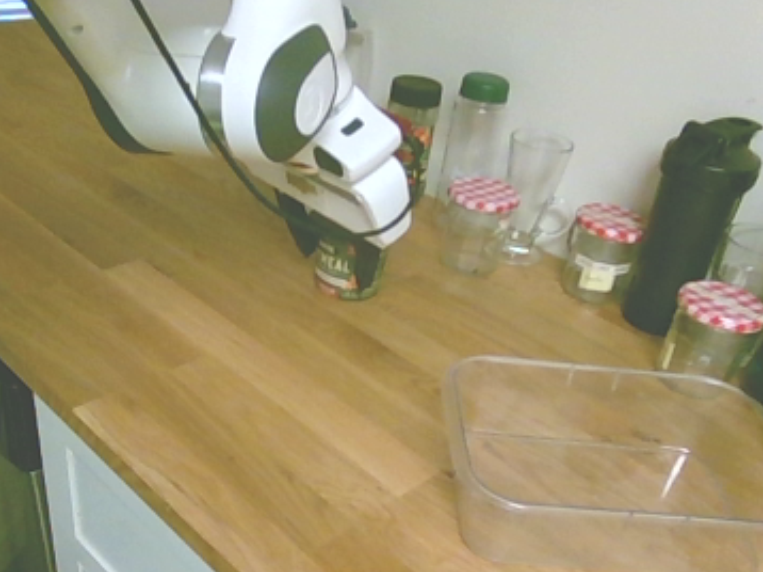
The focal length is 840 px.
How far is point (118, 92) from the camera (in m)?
0.608
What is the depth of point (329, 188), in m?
0.756
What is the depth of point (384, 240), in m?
0.742
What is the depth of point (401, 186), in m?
0.719
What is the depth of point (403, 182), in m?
0.719
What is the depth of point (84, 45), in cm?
56.2
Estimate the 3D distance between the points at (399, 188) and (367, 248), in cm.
8.9
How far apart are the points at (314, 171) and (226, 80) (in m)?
0.191
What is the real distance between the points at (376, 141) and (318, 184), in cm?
8.9
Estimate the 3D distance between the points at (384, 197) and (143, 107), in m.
0.214
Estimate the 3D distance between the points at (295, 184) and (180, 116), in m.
0.208
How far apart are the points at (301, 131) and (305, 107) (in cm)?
1.6
